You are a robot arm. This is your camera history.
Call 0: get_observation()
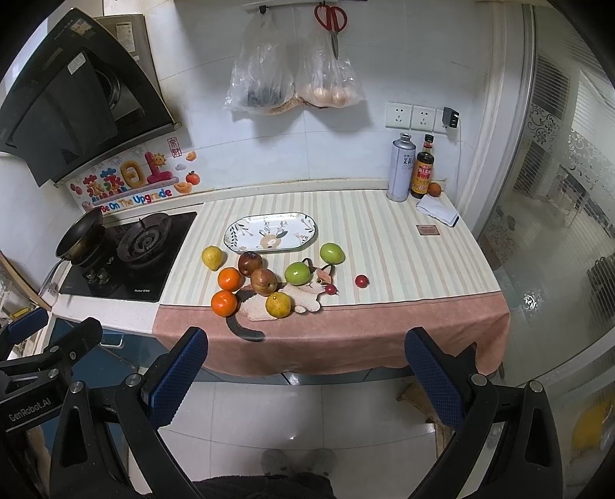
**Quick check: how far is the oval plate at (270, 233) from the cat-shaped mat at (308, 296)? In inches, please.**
10.0 inches

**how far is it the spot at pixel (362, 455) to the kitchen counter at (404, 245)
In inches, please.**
40.5 inches

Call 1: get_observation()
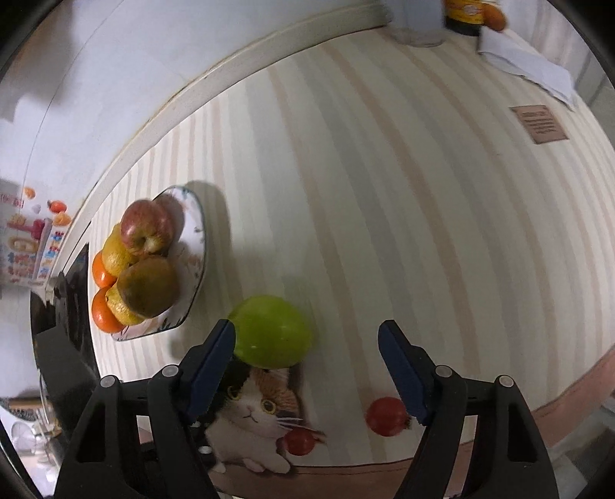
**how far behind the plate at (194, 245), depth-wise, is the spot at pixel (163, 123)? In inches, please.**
2.4 inches

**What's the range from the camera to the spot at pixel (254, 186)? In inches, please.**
8.9 inches

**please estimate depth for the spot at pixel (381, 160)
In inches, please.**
7.2 inches

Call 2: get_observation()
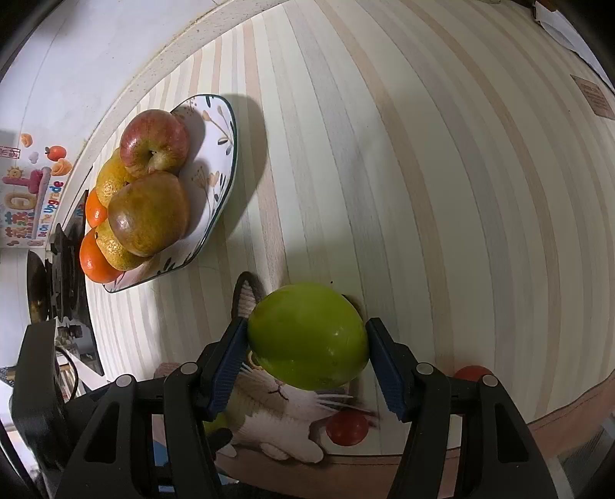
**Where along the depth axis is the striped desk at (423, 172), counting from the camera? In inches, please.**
4.8 inches

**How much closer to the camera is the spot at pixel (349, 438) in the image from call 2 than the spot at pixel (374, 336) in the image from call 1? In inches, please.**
2.0 inches

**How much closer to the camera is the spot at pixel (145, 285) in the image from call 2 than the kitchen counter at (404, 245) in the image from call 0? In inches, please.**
17.5 inches

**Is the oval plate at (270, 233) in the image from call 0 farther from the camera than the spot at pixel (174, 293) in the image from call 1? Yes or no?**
yes

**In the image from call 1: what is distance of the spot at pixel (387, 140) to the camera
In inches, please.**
7.2 inches

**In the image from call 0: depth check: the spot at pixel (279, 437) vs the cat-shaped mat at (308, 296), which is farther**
the spot at pixel (279, 437)

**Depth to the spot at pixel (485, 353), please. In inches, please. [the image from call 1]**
5.2 inches

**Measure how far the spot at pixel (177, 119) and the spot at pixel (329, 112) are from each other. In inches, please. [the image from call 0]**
20.3 inches

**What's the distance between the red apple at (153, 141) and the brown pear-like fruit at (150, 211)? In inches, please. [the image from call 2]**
2.4 inches

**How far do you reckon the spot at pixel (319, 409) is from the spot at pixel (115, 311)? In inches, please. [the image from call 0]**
40.6 inches

